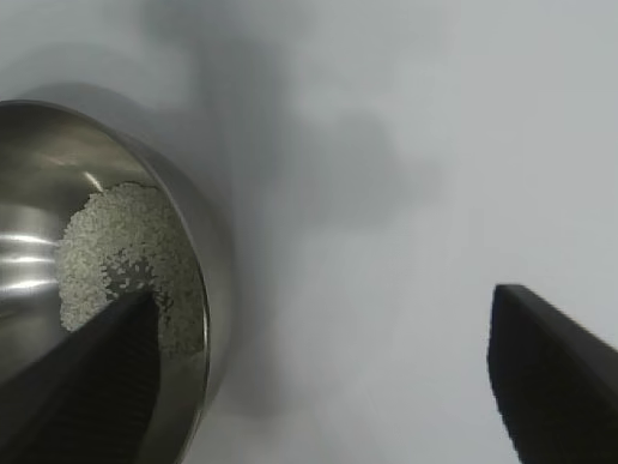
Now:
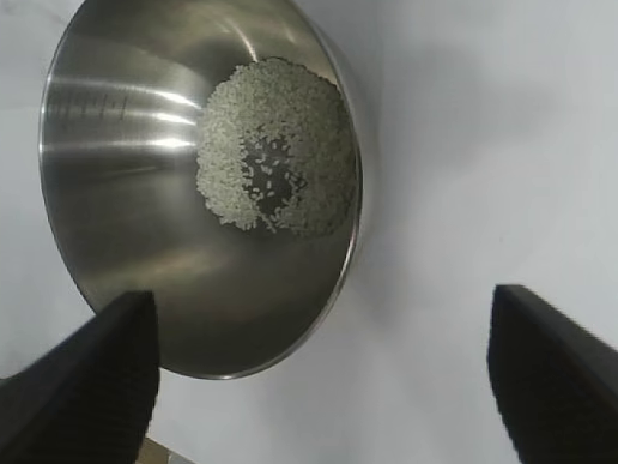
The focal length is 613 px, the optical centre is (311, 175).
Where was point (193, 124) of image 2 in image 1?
[49, 260]
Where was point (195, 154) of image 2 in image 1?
[56, 288]
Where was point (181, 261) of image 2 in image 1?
hidden
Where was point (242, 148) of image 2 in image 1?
[104, 275]
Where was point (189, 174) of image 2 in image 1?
[52, 311]
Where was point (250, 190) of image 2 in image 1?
hidden
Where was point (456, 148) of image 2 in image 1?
[308, 246]
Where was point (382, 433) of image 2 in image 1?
out of view
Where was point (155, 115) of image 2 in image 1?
[7, 259]
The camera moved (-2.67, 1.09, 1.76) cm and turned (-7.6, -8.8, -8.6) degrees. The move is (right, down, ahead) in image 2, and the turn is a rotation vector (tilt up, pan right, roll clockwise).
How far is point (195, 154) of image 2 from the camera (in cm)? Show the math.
In image 1: (56, 288)
Lens distortion: small
With the camera's turn undone = (56, 288) rotated by (7.6, 8.8, 8.6) degrees = (156, 172)
Parallax in x = 156 - 195 = -39 px
Pixels from centre = 156 - 311 = -155 px
Depth = (focal length × move right - pixels from centre × move ahead) / parallax = (613 × (-2.67) - (-155) × 1.76) / (-39) = (-1636.71 - (-272.8)) / (-39) = -1363.91 / (-39) = 35.0 cm
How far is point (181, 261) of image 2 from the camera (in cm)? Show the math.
In image 1: hidden, so can't triangulate
Estimated depth ≈ 34.0 cm
